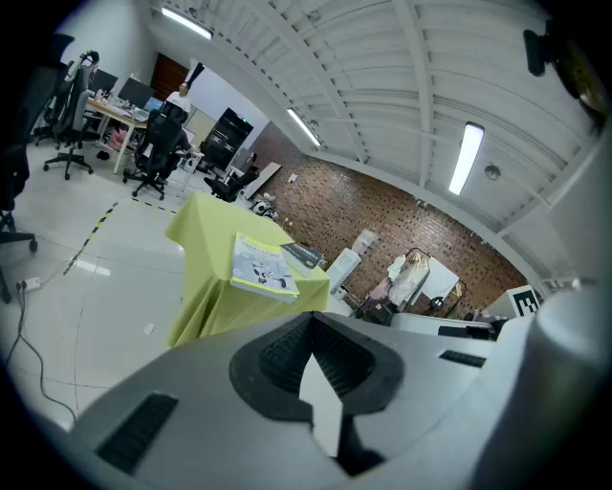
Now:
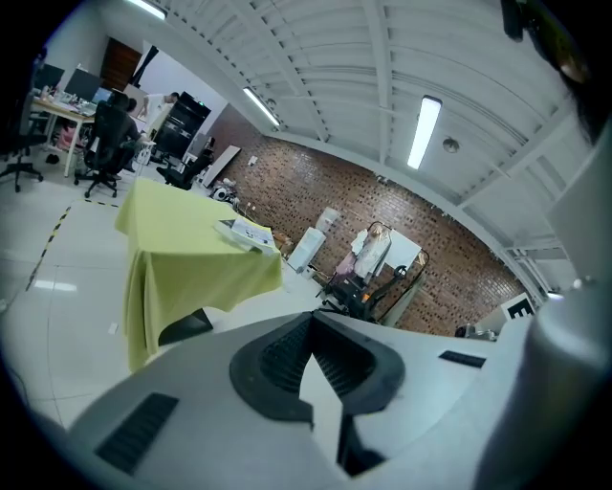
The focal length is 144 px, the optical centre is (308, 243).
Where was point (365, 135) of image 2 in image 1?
[405, 158]
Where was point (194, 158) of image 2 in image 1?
[238, 172]
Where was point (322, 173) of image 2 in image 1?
[361, 194]
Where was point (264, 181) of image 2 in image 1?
[303, 198]
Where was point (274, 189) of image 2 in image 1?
[312, 206]
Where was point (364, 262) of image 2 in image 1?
[400, 289]
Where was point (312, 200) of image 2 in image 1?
[349, 220]
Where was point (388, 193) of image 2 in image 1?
[428, 218]
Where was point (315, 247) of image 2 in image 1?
[349, 268]
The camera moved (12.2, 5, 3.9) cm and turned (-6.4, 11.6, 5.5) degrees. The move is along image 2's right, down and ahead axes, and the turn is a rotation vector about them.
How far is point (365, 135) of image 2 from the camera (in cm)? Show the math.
Same point in image 1: (405, 158)
Lens distortion: too large to triangulate
Estimated depth ≈ 242.8 cm
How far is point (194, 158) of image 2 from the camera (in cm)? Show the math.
Same point in image 1: (238, 172)
Lens distortion: too large to triangulate
Estimated depth ≈ 331.9 cm
